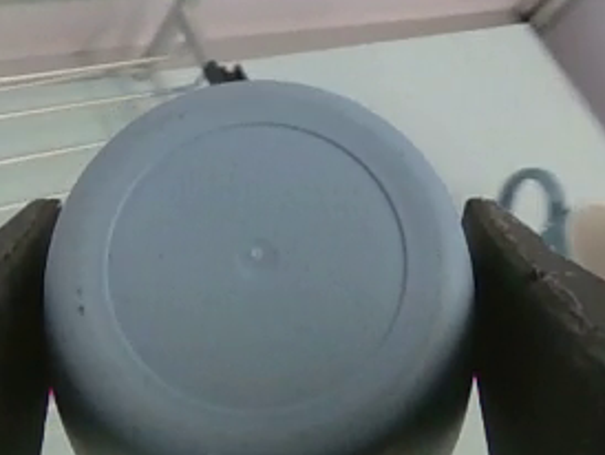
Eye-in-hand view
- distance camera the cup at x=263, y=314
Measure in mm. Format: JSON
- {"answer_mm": 104}
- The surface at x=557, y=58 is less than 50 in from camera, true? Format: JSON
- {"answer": true}
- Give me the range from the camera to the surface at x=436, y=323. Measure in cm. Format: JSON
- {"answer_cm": 10.6}
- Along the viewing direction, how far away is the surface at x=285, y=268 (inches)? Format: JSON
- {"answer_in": 4.2}
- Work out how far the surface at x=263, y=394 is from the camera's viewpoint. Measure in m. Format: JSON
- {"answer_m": 0.102}
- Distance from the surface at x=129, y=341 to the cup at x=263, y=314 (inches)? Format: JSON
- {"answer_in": 0.6}
